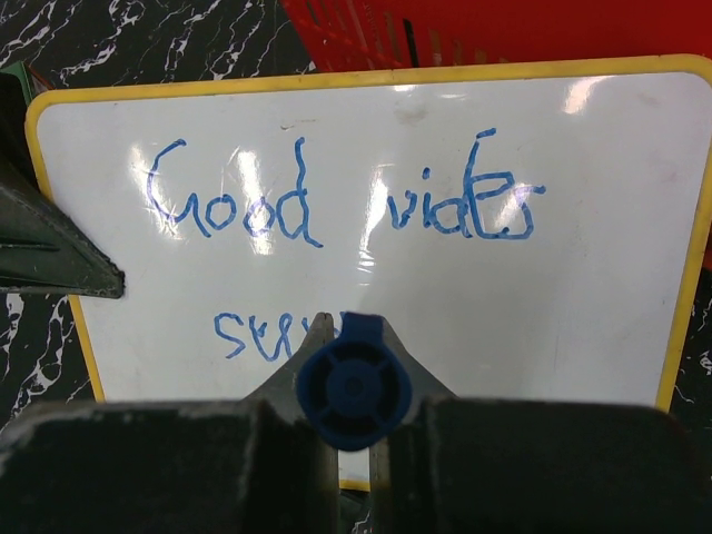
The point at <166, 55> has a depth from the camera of 17.3 inches.
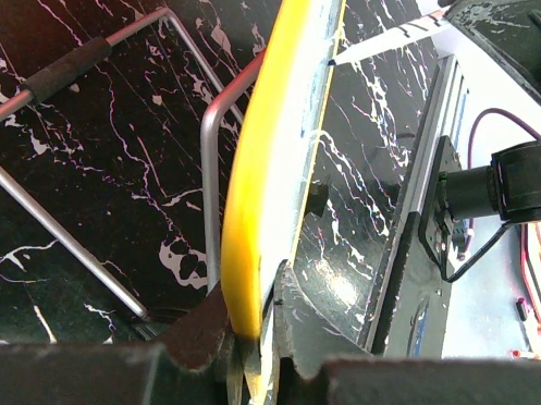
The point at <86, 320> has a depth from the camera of 7.6 inches.
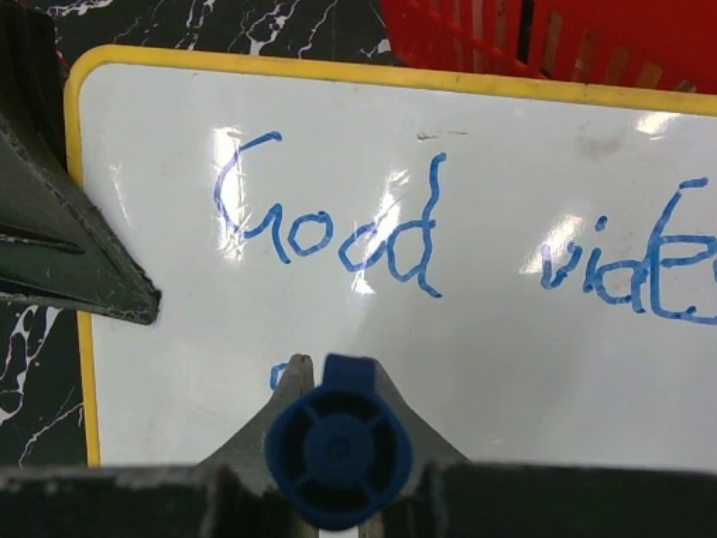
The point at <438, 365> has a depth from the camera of 7.8 inches.
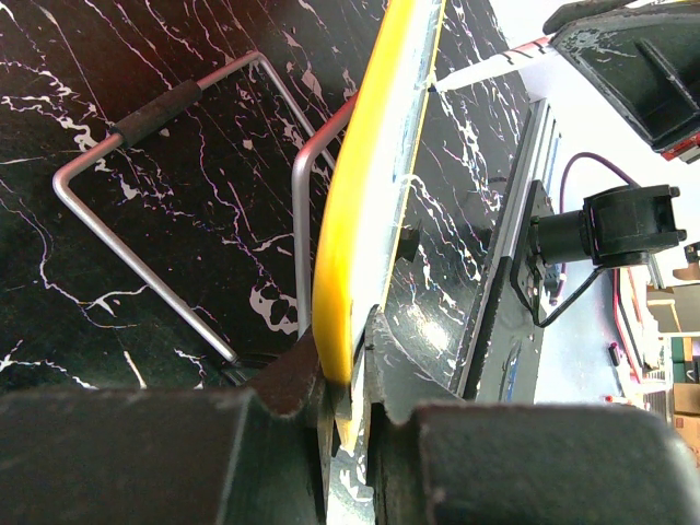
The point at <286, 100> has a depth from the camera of 10.7 inches.
